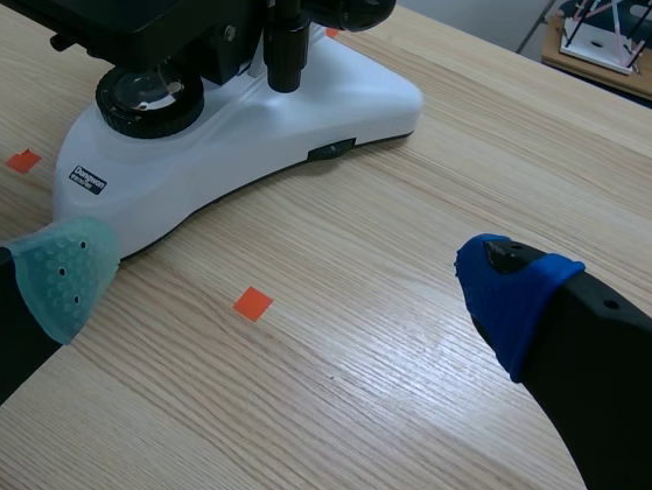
Depth to the spot at pixel column 28, row 230, please. Use metres. No need to be exact. Leave out the unit.
Answer: 0.32
distance camera the spot at pixel column 546, row 473
Use metres. No need to be exact. Leave out the unit.
Answer: 0.27
Give me the range from the camera to the microscope seen at column 232, row 89. Use metres. No need to be exact. Leave out the unit.
Answer: 0.31
Out of the spot at pixel column 533, row 324 and the spot at pixel column 447, row 39, which one is the farther away?
Answer: spot at pixel column 447, row 39
Can you tell how far the spot at pixel column 393, row 161 is from the camera in metres? No need to be exact. Leave out the unit.
Answer: 0.39
What is the depth value of the spot at pixel column 355, row 266 in metres? No need to be exact. Leave out the unit.
Answer: 0.33
So how far is the spot at pixel column 28, row 230 from the microscope seen at column 232, row 89 in metres? No need to be exact. Leave out the unit.
Answer: 0.18
